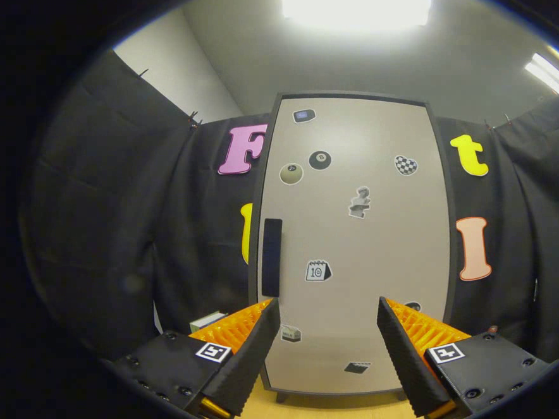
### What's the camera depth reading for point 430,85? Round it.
Roughly 45 in

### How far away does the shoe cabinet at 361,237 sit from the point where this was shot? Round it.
Roughly 11 in

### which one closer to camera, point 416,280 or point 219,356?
Point 219,356

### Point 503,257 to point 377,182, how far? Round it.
Roughly 33 in

